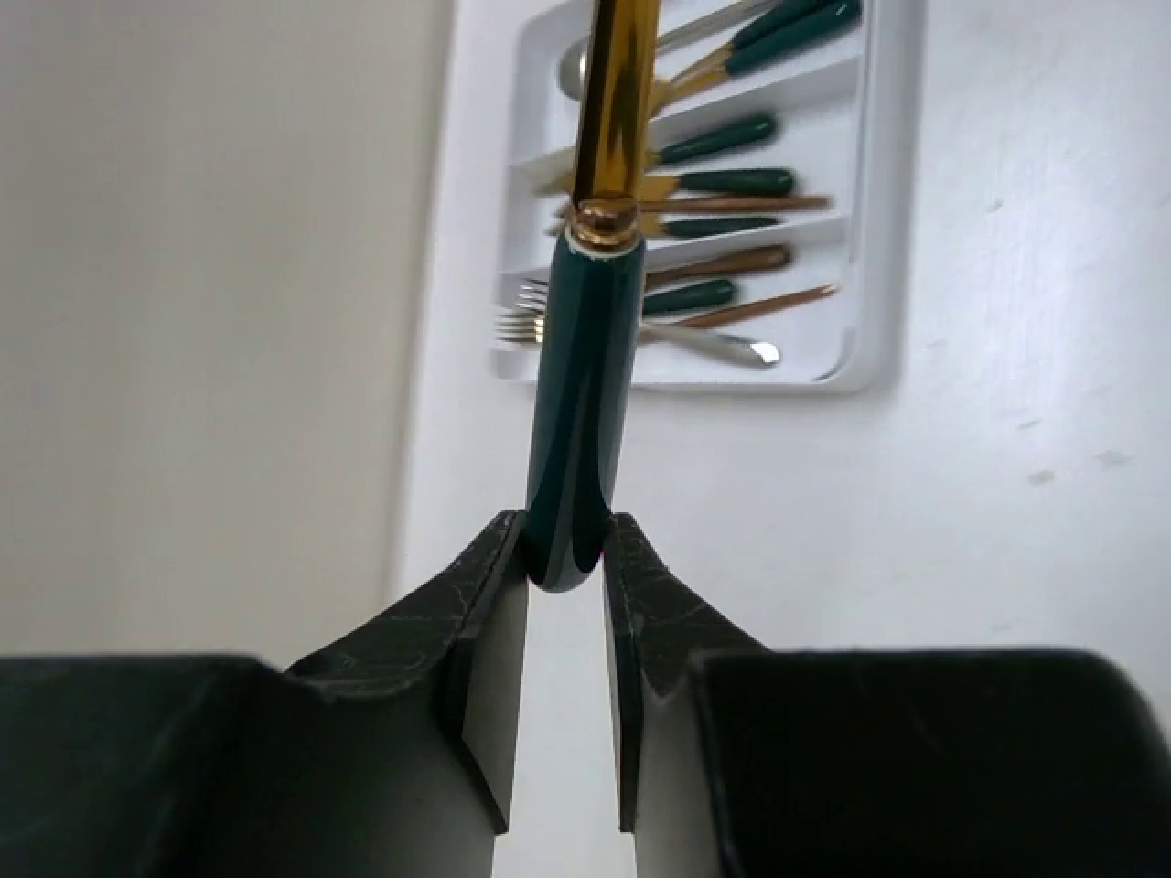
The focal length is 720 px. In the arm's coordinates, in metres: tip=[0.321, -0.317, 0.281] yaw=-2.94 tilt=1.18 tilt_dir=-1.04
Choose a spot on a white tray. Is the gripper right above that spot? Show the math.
White tray: at (844, 96)
Where the gripper would land: (908, 552)
Error right in the image ≈ -0.008 m
Error up in the image ≈ 0.241 m
Image right, in the arm's axes = (cos(yaw), sin(yaw)) = (cos(-2.94), sin(-2.94)) = (-0.980, -0.200)
Image up, in the arm's axes = (-sin(yaw), cos(yaw)) = (0.200, -0.980)
Move = error right × image right + error up × image up = -0.008 × (-0.980, -0.200) + 0.241 × (0.200, -0.980) = (0.056, -0.235) m
Target = tip + move = (0.321, -0.317) + (0.056, -0.235) = (0.377, -0.552) m
Length of the move = √(0.056² + (-0.235)²) = 0.242 m
Lined up (within 0.02 m)? 0.242 ≥ 0.02, so no
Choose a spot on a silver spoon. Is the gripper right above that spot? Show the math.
Silver spoon: at (568, 74)
Where the gripper would land: (908, 552)
Error right in the image ≈ -0.191 m
Error up in the image ≈ 0.337 m
Image right, in the arm's axes = (cos(yaw), sin(yaw)) = (cos(-2.94), sin(-2.94)) = (-0.980, -0.200)
Image up, in the arm's axes = (-sin(yaw), cos(yaw)) = (0.200, -0.980)
Move = error right × image right + error up × image up = -0.191 × (-0.980, -0.200) + 0.337 × (0.200, -0.980) = (0.255, -0.292) m
Target = tip + move = (0.321, -0.317) + (0.255, -0.292) = (0.576, -0.609) m
Length of the move = √(0.255² + (-0.292)²) = 0.388 m
Lined up (within 0.02 m)? 0.388 ≥ 0.02, so no
